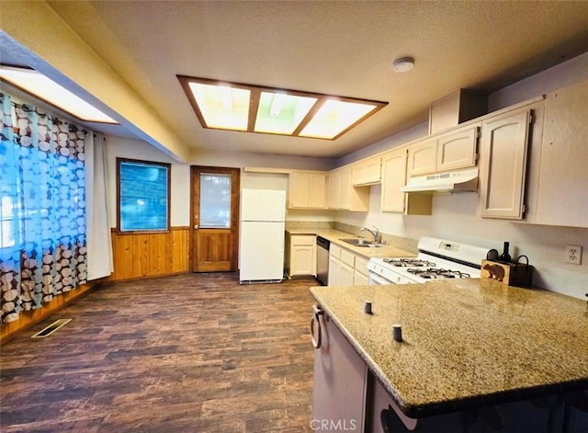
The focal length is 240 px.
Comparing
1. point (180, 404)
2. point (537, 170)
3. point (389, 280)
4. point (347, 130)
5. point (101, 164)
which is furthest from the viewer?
point (101, 164)

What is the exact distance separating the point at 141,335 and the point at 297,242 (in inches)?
106

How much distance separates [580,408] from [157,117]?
3.82 meters

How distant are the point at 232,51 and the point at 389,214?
271 centimetres

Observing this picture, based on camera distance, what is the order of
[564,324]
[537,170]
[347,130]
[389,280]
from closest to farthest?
[564,324] → [537,170] → [389,280] → [347,130]

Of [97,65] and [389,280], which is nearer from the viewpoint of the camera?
[97,65]

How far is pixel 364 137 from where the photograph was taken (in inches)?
140

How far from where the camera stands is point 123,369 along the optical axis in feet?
6.68

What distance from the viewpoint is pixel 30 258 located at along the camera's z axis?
255 cm

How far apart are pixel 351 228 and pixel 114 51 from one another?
12.9 feet

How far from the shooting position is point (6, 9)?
1.07 metres

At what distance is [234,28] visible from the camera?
1.42m

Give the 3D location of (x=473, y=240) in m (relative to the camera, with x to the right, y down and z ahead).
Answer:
(1.57, 0.21, 2.14)

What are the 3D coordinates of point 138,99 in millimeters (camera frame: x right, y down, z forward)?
(-1505, -1128, 2363)

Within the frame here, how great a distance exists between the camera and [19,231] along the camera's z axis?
2396mm

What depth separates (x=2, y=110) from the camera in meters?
2.22

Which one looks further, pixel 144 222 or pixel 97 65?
pixel 144 222

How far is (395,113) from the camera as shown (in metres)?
2.59

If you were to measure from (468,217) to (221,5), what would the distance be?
2.41 m

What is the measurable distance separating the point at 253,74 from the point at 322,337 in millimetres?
1924

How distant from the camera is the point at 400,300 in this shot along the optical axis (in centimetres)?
137

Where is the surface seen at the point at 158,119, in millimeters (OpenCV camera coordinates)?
(-1622, -1154, 2926)

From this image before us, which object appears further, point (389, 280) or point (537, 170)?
point (389, 280)
